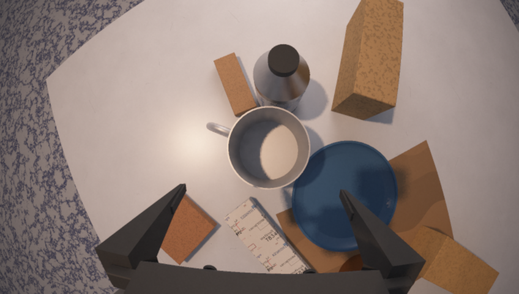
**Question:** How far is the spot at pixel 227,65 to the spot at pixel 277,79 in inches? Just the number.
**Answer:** 6

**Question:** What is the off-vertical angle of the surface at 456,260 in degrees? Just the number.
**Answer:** 90

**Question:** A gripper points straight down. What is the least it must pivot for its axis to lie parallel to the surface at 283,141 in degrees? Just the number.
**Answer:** 90

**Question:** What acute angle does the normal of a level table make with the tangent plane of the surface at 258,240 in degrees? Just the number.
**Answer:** 90

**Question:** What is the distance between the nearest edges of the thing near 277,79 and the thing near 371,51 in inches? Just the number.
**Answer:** 2

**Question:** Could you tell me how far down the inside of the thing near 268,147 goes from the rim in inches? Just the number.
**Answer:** 4

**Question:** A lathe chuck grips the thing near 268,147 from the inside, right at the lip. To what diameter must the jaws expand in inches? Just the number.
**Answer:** 3

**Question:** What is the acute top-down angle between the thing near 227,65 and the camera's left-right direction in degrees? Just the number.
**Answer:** 68

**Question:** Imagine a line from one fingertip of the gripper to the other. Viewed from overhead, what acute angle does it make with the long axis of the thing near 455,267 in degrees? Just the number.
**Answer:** 29

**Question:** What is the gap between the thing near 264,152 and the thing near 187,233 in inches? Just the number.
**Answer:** 4

